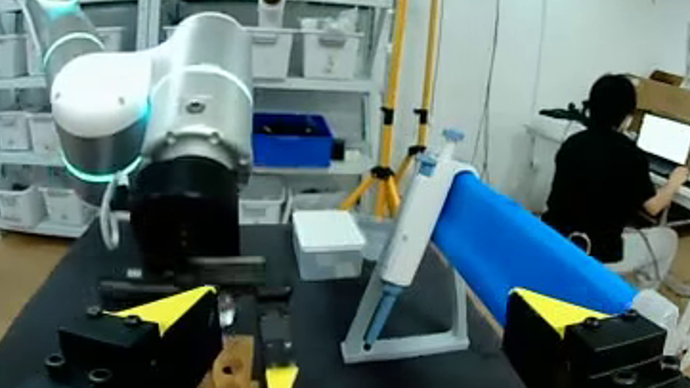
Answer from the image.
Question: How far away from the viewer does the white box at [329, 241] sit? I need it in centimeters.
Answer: 62.1 centimeters

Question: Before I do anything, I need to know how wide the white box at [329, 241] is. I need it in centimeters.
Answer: 10.7 centimeters

